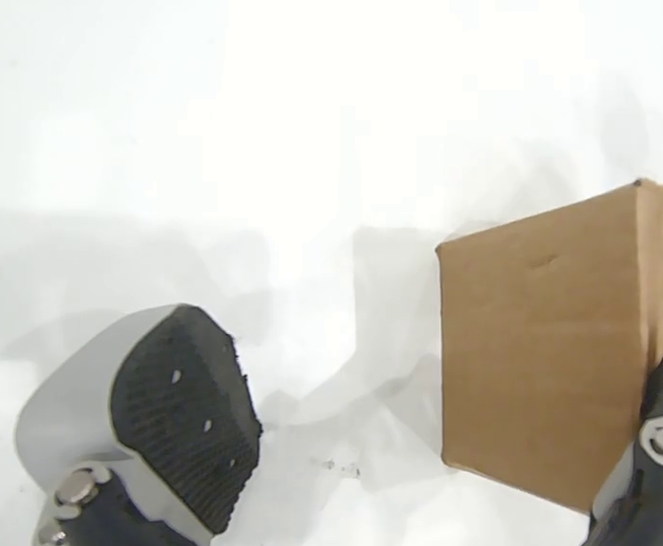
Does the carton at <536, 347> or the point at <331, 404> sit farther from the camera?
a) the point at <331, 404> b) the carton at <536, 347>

a

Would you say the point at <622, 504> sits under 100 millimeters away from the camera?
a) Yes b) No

a

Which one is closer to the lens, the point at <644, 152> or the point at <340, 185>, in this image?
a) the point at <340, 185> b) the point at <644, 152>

a

